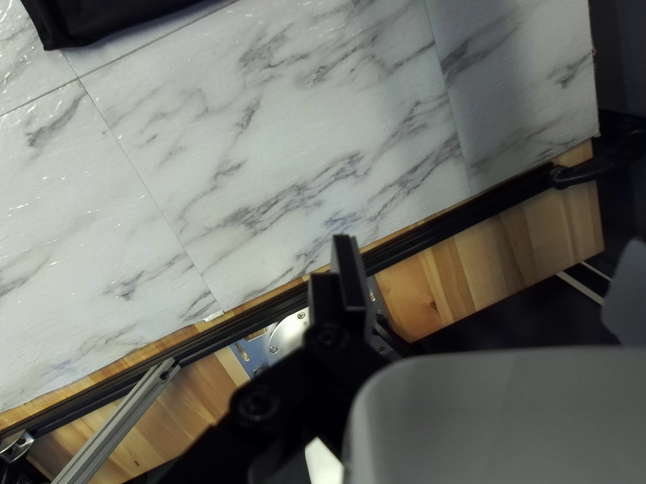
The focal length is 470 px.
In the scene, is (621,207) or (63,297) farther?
(621,207)

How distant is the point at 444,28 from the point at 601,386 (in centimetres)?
44.2

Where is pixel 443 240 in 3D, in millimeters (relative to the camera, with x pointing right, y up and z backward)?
(140, 1, -565)

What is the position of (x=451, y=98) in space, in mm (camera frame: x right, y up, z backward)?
(128, 143, -484)

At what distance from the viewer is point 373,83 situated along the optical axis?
45.7 cm

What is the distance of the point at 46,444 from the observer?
54.6 cm

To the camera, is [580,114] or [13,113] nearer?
[13,113]

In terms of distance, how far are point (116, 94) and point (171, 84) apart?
0.158ft

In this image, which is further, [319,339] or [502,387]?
[319,339]

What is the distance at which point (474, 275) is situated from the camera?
0.60 m

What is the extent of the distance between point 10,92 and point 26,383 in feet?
1.04

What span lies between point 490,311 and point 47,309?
537 mm

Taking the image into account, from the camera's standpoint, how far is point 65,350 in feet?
1.63

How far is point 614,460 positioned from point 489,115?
0.48 metres

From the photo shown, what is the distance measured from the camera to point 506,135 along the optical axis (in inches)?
20.38

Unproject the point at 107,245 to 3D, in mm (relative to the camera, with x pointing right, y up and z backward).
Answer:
(-215, -4, -458)

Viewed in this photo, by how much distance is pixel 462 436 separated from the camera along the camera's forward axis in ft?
0.23

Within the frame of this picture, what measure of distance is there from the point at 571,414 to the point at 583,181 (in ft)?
1.72

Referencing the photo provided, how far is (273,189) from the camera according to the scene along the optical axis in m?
0.48

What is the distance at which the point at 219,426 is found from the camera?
0.09 metres

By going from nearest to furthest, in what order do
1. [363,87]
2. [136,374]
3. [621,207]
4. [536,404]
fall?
[536,404] < [363,87] < [136,374] < [621,207]

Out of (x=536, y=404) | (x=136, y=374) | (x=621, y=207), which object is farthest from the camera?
(x=621, y=207)

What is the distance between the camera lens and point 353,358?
0.328 feet
